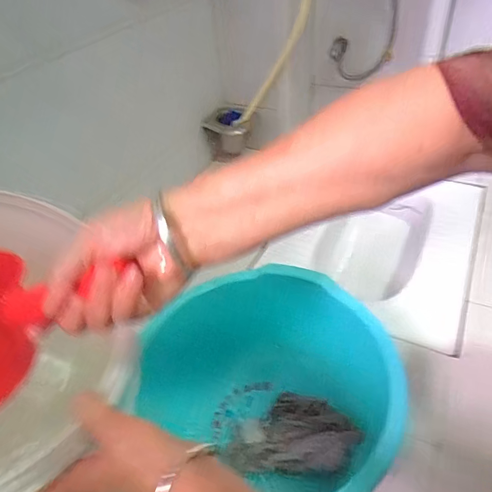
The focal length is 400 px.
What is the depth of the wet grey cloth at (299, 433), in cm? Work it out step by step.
Edge pixels: (217, 448), (355, 448)
Actual span ≈ 19.3 cm
Apparent span = 355 - 217 = 138 px
Depth = focal length * actual span / apparent span = 400 * 19.3 / 138 = 55.9 cm
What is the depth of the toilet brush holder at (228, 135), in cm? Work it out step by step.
Edge pixels: (226, 106), (226, 161)
Actual span ≈ 15.7 cm
Apparent span = 161 - 106 = 55 px
Depth = focal length * actual span / apparent span = 400 * 15.7 / 55 = 114.2 cm
